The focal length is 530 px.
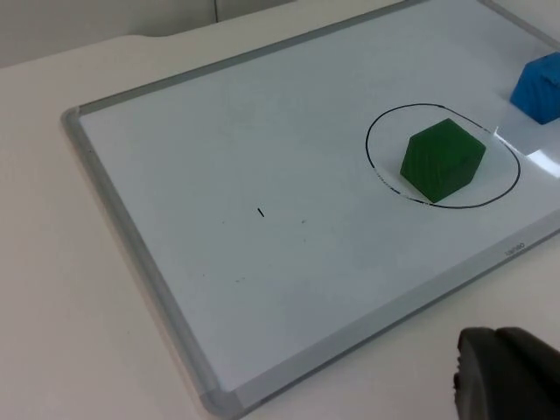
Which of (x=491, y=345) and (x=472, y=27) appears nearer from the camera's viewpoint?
(x=491, y=345)

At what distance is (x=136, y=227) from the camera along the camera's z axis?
0.493 m

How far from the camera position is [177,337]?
42.0cm

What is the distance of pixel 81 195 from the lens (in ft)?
1.707

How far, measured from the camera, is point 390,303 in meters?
0.441

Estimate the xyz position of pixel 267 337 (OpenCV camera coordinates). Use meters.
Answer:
(-0.013, 0.092, 0.420)

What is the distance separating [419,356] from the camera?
0.414 m

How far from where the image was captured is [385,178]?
1.748 ft

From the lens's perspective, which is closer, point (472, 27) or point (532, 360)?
point (532, 360)

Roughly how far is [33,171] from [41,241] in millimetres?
96

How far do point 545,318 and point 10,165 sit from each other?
1.694 ft

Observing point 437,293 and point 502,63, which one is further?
point 502,63

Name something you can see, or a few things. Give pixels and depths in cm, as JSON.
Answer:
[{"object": "green cube", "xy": [443, 160], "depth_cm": 47.8}, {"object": "blue cube", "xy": [538, 85], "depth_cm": 57.0}, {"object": "white table", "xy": [52, 289], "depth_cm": 45.1}]

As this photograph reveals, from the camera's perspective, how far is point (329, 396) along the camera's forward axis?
0.392 m

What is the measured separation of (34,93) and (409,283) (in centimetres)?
47.4

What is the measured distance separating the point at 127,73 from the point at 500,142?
1.429ft

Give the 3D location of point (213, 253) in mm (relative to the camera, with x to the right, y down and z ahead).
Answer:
(-62, 30, 473)

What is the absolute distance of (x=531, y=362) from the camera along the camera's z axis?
99 mm
